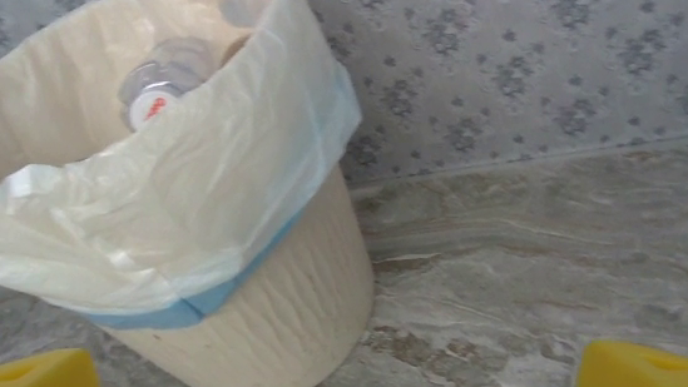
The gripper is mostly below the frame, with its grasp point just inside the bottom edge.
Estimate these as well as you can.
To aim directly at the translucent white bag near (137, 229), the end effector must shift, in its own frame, down.
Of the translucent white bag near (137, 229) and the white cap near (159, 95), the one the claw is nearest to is the translucent white bag.
